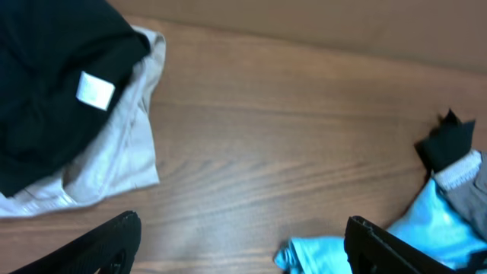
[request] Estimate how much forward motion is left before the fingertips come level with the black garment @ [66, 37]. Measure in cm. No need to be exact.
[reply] 20
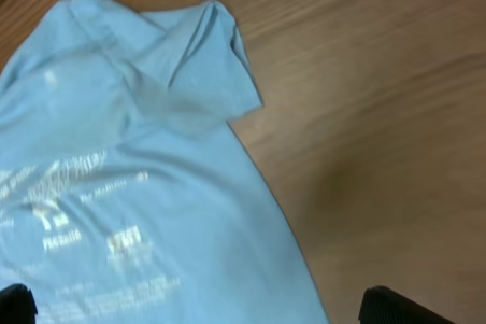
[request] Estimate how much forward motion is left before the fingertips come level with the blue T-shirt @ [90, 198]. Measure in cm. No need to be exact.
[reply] 27
